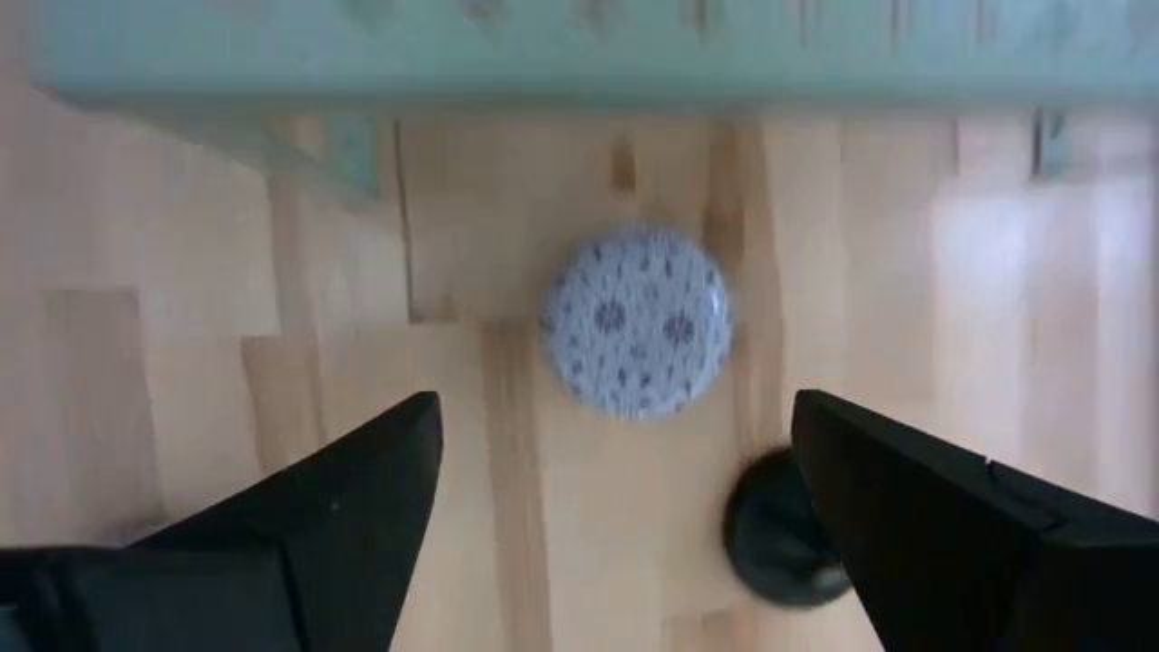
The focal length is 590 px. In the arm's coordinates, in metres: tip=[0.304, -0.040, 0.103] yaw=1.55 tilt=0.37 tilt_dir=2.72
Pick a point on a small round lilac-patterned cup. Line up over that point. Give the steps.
Small round lilac-patterned cup: at (638, 310)
Spot straight below the gripper: (575, 378)
Gap right in the image ≈ 0.020 m
Gap up in the image ≈ 0.021 m
Image right, in the arm's axes = (cos(yaw), sin(yaw)) = (cos(1.55), sin(1.55)) = (0.021, 1.000)
Image up, in the arm's axes = (-sin(yaw), cos(yaw)) = (-1.000, 0.021)
Move = gap right · image right + gap up · image up = 0.020 · (0.021, 1.000) + 0.021 · (-1.000, 0.021) = (-0.021, 0.020) m
Goal = tip + move = (0.304, -0.040) + (-0.021, 0.020) = (0.283, -0.020) m
Distance to move = √((-0.021)² + 0.020²) = 0.029 m
Lined up already (within 0.02 m)? 0.029 ≥ 0.02, so no
